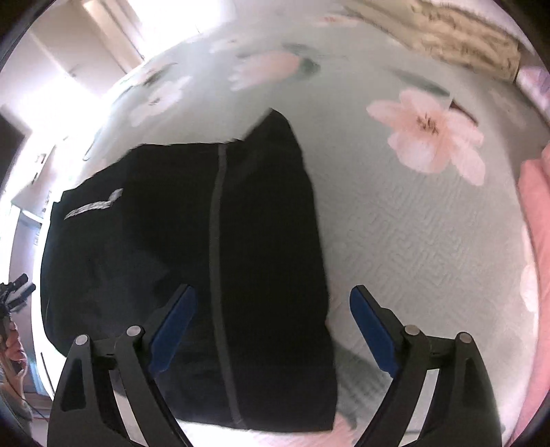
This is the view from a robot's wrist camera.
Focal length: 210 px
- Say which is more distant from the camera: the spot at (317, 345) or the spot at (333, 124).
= spot at (333, 124)
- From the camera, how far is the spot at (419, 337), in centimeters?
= 6.0
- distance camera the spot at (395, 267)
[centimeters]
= 15.9
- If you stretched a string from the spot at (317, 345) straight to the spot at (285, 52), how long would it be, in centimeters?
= 48.0
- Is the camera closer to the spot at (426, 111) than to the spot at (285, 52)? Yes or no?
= yes
